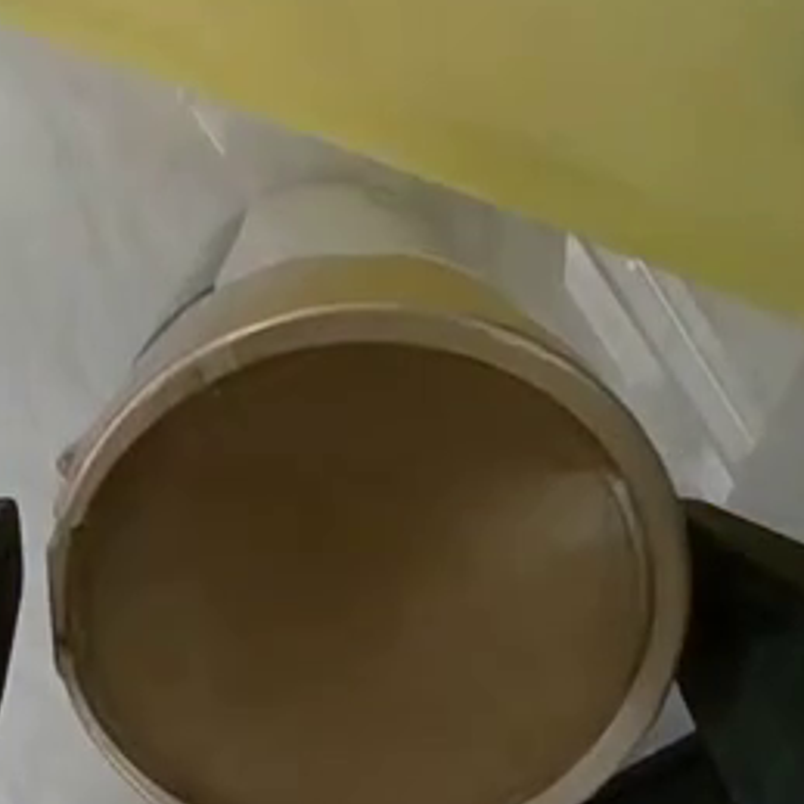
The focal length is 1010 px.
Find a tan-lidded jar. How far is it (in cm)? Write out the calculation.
Location: (361, 582)
Edges: (128, 395), (618, 766)
Size in the image = sqrt((618 - 128)**2 + (766 - 395)**2) = 615 px
Physical size ~ 5.6 cm
Distance = focal length * physical size / size in the image = 1010 * 5.6 / 615 = 9.2 cm
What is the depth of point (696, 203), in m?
0.19
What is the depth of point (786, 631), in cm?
8.2
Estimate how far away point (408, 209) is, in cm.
19.4
